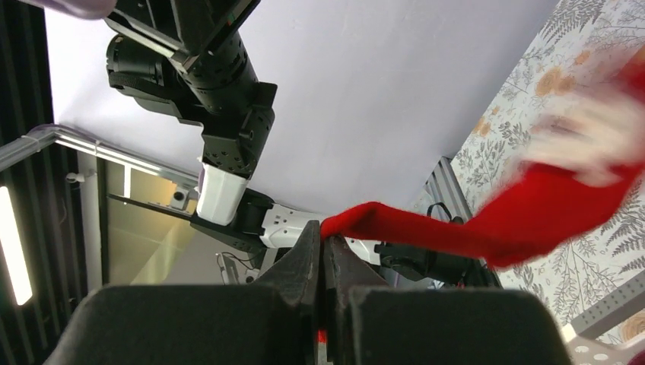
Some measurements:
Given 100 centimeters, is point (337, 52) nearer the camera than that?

yes

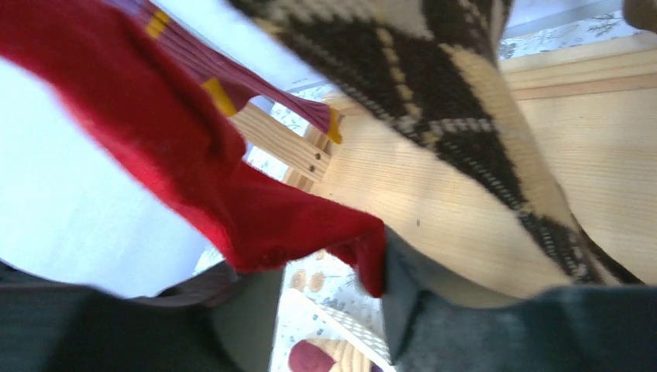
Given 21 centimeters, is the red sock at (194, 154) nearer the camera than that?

yes

